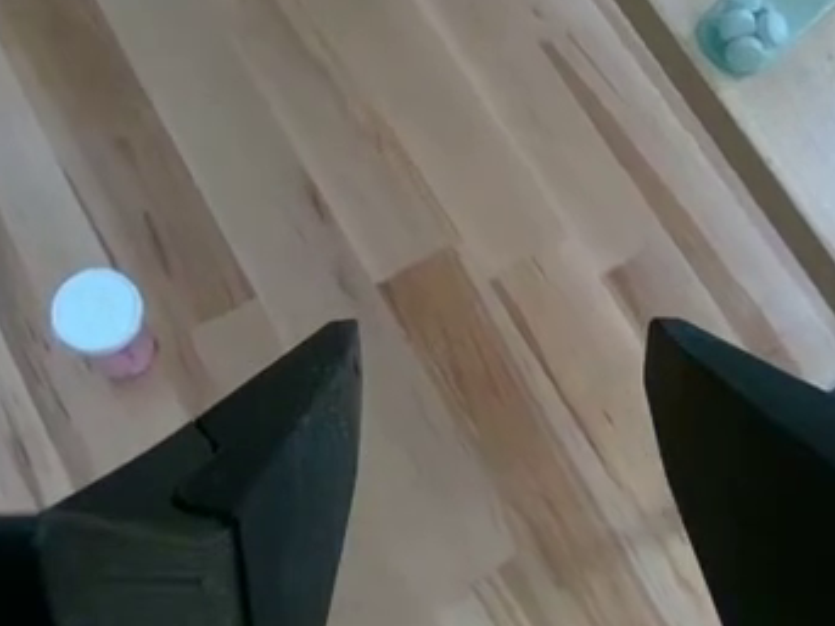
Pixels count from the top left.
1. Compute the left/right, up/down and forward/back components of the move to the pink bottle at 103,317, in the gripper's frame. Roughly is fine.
left by 11 centimeters / down by 6 centimeters / forward by 12 centimeters
